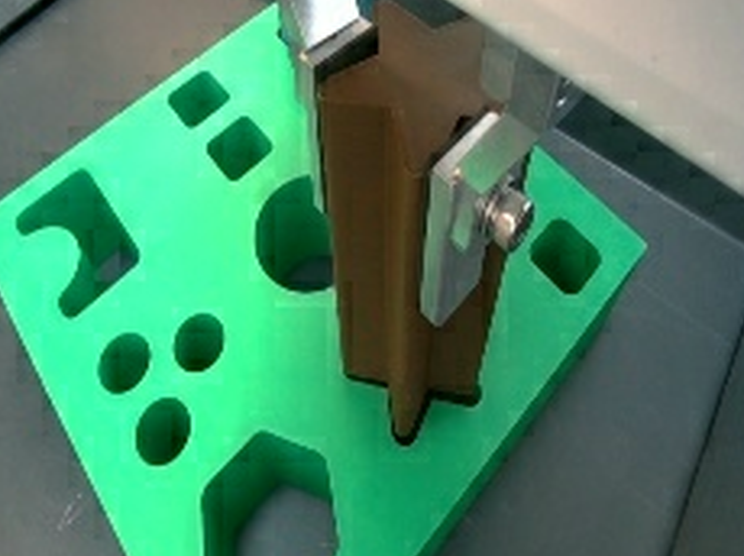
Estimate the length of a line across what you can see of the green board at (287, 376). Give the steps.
Actual size ≈ 24.0 cm
Edge pixels: (27, 181), (461, 507)
Size in the image = sqrt((461 - 27)^2 + (507 - 181)^2) = 543 px
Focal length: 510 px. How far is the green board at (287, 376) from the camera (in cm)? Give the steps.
Depth = focal length * actual size / size in the image = 510 * 24.0 / 543 = 22.5 cm
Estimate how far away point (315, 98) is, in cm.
13.2
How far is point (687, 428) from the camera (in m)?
0.249
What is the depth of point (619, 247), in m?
0.230
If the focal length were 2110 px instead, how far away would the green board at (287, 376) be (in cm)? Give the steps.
Depth = focal length * actual size / size in the image = 2110 * 24.0 / 543 = 93.3 cm
